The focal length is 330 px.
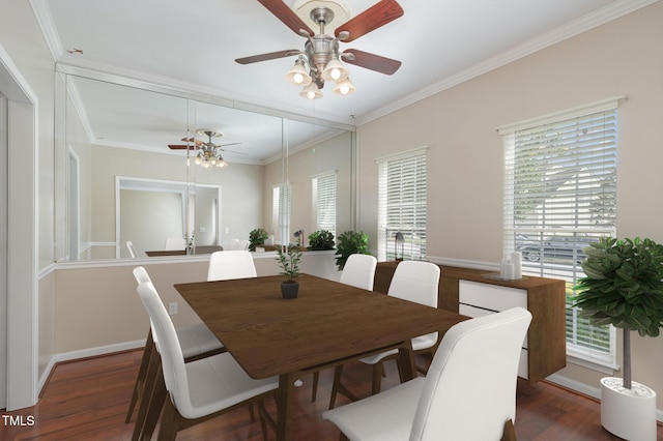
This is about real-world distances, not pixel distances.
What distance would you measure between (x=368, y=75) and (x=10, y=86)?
277cm

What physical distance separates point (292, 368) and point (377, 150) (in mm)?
3830

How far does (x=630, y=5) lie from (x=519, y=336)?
8.60ft

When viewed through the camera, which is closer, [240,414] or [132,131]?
[240,414]

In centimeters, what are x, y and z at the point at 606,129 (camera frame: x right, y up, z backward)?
(201, 66, -238)

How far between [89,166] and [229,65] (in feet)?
5.42

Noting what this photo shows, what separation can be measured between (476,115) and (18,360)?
4163 millimetres

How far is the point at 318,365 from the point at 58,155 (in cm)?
314

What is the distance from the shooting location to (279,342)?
47.6 inches

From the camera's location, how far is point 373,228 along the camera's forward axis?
4.54 metres

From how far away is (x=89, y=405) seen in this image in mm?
2254

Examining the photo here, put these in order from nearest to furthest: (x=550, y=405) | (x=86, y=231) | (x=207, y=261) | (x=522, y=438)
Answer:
(x=522, y=438)
(x=550, y=405)
(x=86, y=231)
(x=207, y=261)

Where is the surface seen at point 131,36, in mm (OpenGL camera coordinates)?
(-1649, 1513, -2678)

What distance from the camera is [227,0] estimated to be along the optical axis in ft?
7.37

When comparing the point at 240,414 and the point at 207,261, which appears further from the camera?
the point at 207,261

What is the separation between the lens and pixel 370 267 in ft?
8.48

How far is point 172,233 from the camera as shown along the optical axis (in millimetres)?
3545

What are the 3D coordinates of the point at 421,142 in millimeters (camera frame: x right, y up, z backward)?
(1053, 919, -3824)

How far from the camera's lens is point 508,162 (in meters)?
2.98

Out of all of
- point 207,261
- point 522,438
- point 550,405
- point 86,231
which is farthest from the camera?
point 207,261

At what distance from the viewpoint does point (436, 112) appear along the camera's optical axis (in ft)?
11.9

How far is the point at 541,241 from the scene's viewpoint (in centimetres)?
277

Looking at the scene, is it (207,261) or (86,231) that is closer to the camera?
(86,231)
